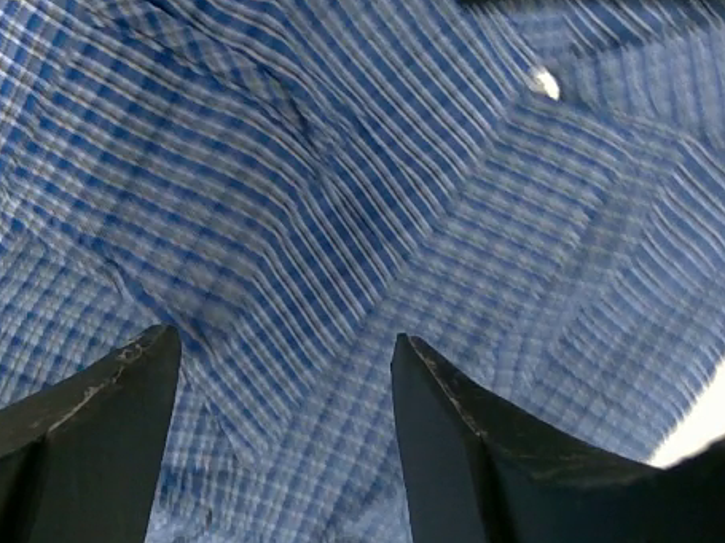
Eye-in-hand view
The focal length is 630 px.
Assess if pixel (547, 532) is at a larger distance from the camera than pixel (474, 486).
A. Yes B. No
B
Which one is closer up, pixel (56, 263) or pixel (599, 96)?
A. pixel (599, 96) B. pixel (56, 263)
B
What's the camera's distance to pixel (349, 448)?
A. 23.2 cm B. 46.5 cm C. 11.6 cm
A
At what distance from the camera does pixel (53, 535) appear?
A. 16.1 cm B. 7.6 cm C. 34.0 cm
B
Estimate the camera's range to pixel (78, 324).
A. 40.8 cm B. 18.7 cm
B
I need the actual distance from pixel (547, 532) to pixel (474, 486), not the on-screen one.
A. 5.6 cm B. 3.6 cm C. 2.3 cm
C
